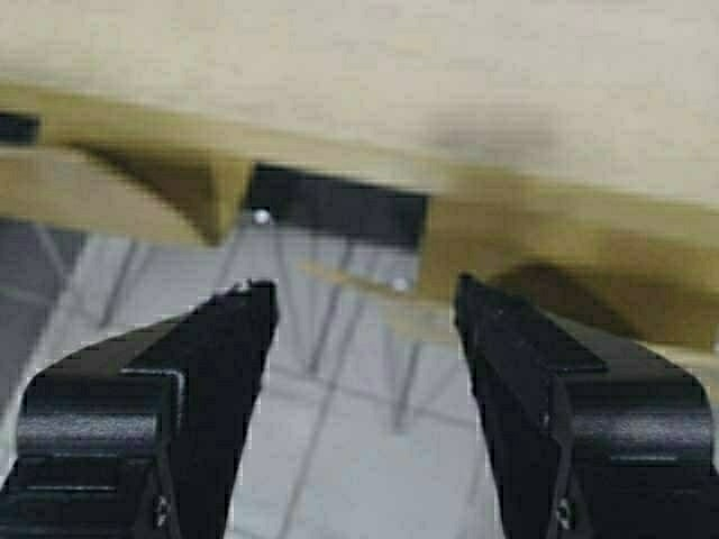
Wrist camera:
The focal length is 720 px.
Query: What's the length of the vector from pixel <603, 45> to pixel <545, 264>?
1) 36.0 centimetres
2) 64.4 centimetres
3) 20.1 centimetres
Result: 1
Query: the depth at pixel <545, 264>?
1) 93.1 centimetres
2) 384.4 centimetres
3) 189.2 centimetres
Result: 1
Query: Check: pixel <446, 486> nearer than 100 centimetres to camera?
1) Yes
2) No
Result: 2
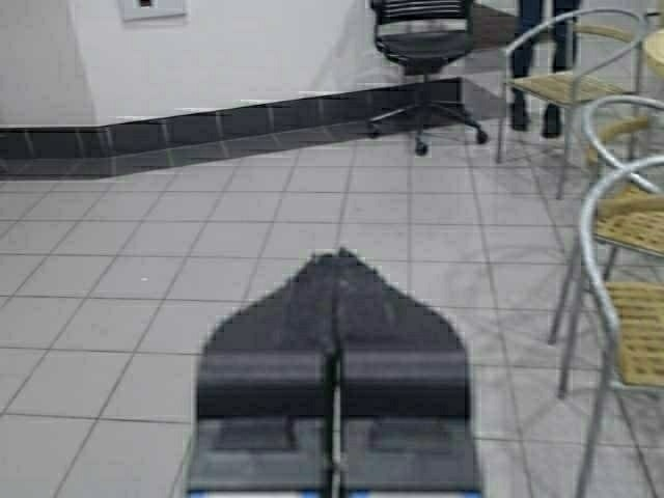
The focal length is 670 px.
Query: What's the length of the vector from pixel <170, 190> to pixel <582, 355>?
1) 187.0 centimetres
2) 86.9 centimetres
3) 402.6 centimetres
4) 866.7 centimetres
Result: 1
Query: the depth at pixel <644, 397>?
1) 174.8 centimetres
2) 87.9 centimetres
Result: 1
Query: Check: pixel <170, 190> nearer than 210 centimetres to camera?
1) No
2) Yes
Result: 1
